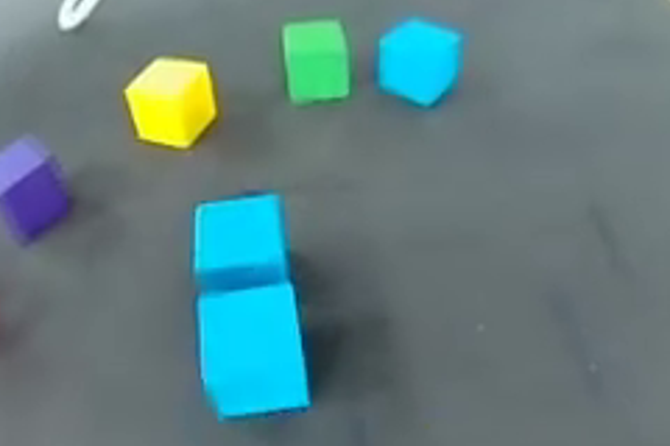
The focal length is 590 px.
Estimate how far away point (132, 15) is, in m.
0.372
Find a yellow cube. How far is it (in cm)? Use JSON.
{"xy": [174, 90], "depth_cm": 25.5}
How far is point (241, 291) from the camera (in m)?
0.185
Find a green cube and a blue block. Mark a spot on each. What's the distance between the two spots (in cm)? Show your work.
Green cube: pixel (316, 59), depth ~ 27.4 cm
Blue block: pixel (249, 333), depth ~ 17.6 cm
Difference in the image plane ~ 12.7 cm
Depth difference = 27.4 - 17.6 = 9.8 cm
Straight-line distance = sqrt(difference in the image plane**2 + depth difference**2) = sqrt(12.7**2 + 9.8**2) = 16.0 cm
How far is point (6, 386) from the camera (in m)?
0.201
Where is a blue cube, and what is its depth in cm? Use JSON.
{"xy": [422, 54], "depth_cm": 26.6}
